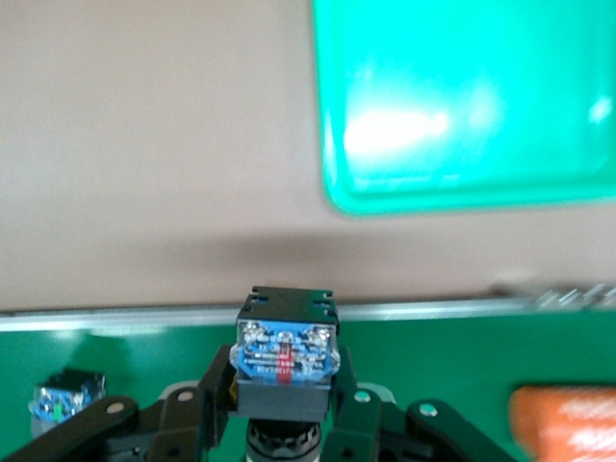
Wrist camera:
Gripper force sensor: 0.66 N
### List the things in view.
green tray, two clear-and-black blocky parts, orange object with white markings, black gripper

### Camera distance of the spot located at (286, 360)? (in cm)
Around 12.3 centimeters.

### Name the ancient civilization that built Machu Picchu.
the Inca

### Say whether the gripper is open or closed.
closed around an object

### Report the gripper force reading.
0.66 N

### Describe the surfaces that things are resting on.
a green surface and a beige surface

